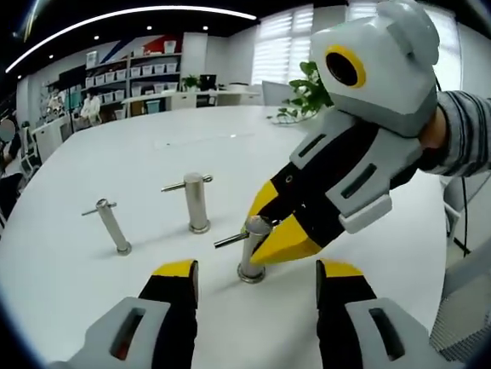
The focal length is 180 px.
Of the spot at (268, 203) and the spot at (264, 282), the spot at (264, 282) is lower.
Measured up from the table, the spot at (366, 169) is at 11.7 cm.
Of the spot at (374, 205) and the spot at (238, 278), the spot at (238, 278) is lower.
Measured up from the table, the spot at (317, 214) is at 8.6 cm.
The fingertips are 4.1 cm off the table.
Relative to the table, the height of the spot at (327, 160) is 10.7 cm.
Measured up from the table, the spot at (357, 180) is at 11.0 cm.
